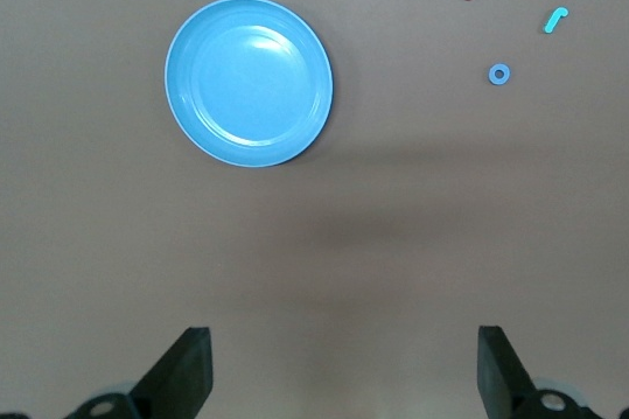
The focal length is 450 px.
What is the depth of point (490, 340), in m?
0.14
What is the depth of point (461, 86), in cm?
55.1
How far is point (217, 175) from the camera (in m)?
0.58
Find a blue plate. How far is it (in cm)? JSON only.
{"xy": [249, 82], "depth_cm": 54.7}
